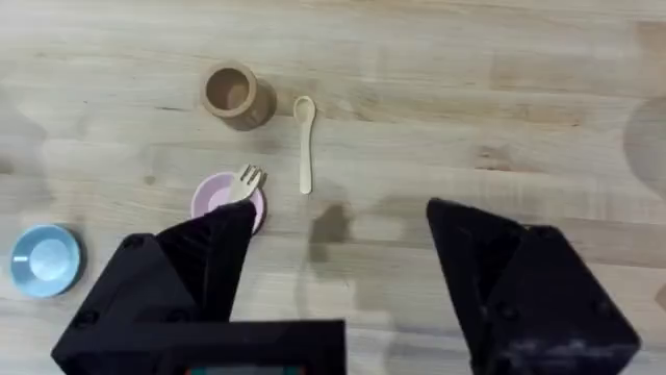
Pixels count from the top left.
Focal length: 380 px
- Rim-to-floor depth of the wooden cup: 4.7cm
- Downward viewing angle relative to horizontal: 83°
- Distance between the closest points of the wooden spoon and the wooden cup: 2.2cm
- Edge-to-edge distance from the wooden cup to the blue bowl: 21.1cm
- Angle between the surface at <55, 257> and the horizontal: 1°
